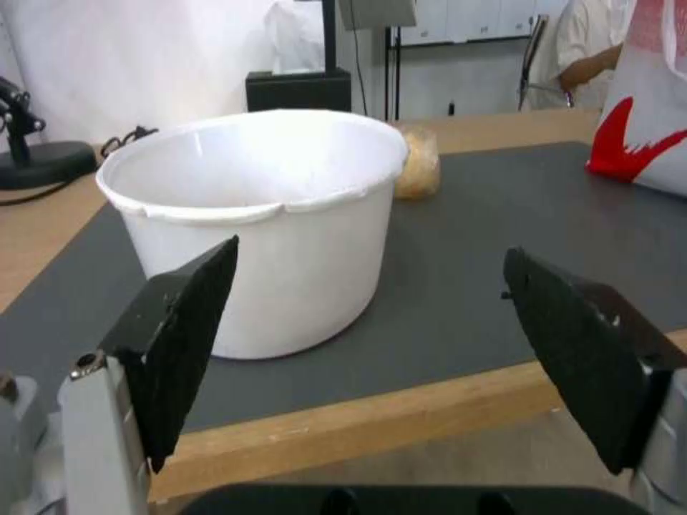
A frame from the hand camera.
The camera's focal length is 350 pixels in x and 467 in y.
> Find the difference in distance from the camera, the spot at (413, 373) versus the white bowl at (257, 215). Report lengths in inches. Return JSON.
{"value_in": 1.9}
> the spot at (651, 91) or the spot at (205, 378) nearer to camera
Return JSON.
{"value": "spot at (205, 378)"}
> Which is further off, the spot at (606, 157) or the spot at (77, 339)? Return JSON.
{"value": "spot at (606, 157)"}
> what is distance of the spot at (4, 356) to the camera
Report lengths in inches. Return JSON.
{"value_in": 9.6}
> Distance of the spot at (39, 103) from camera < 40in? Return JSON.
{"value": true}
